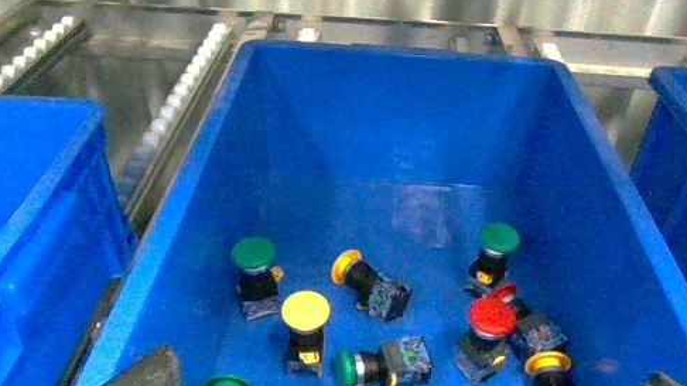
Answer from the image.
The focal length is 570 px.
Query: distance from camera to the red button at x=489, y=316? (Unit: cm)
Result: The red button at x=489, y=316 appears at a camera distance of 47.0 cm.
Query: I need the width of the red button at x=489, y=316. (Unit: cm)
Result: From the image, the width of the red button at x=489, y=316 is estimated at 4.1 cm.
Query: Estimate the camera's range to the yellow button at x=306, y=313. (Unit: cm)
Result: From the lens, the yellow button at x=306, y=313 is about 46.5 cm away.
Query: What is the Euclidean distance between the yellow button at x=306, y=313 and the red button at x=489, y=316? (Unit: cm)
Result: The actual distance between the yellow button at x=306, y=313 and the red button at x=489, y=316 is close to 15.2 cm.
